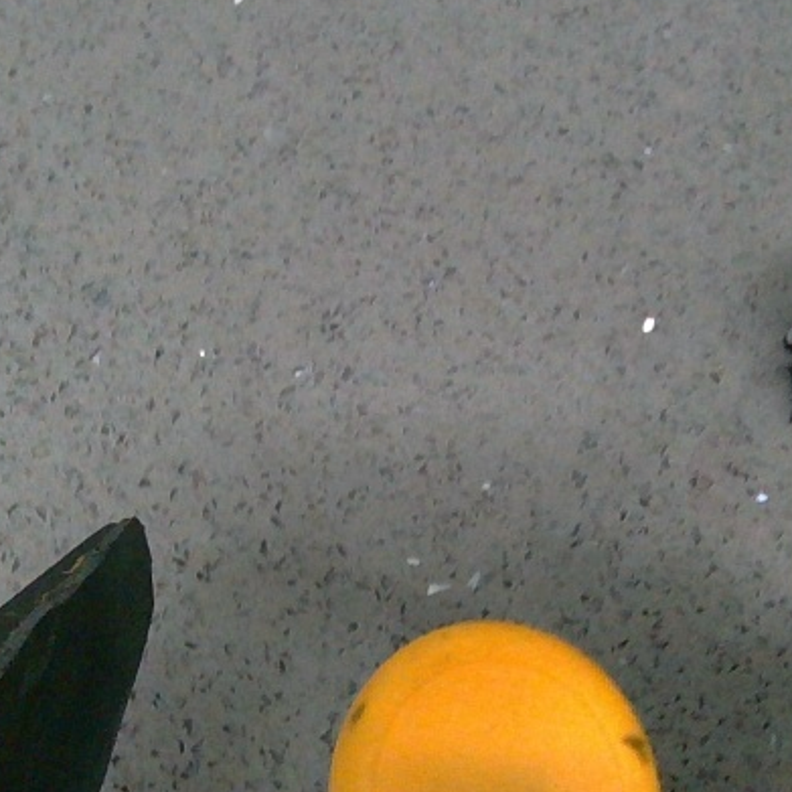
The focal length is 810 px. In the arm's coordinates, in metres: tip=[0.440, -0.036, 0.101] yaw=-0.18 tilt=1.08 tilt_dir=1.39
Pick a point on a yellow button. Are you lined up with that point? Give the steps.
Yellow button: at (487, 736)
Spot straight below the gripper: (425, 668)
Offset right in the picture ≈ 0.001 m
Offset up in the picture ≈ -0.023 m
Picture right, in the arm's axes = (cos(yaw), sin(yaw)) = (cos(-0.18), sin(-0.18)) = (0.984, -0.179)
Picture up, in the arm's axes = (-sin(yaw), cos(yaw)) = (0.179, 0.984)
Move = offset right · picture right + offset up · picture up = 0.001 · (0.984, -0.179) + (-0.023) · (0.179, 0.984) = (-0.003, -0.023) m
Target = tip + move = (0.440, -0.036) + (-0.003, -0.023) = (0.437, -0.059) m
Distance to move = √((-0.003)² + (-0.023)²) = 0.023 m
Lined up (within 0.02 m)? 0.023 ≥ 0.02, so no
